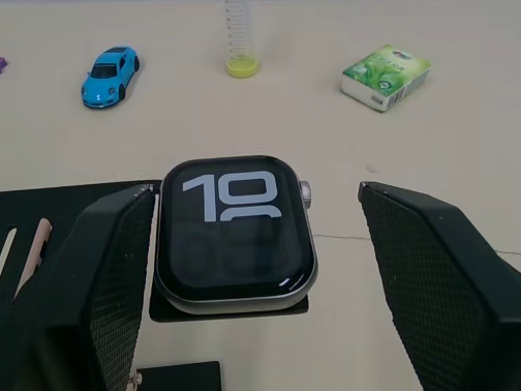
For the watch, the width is 36 mm.
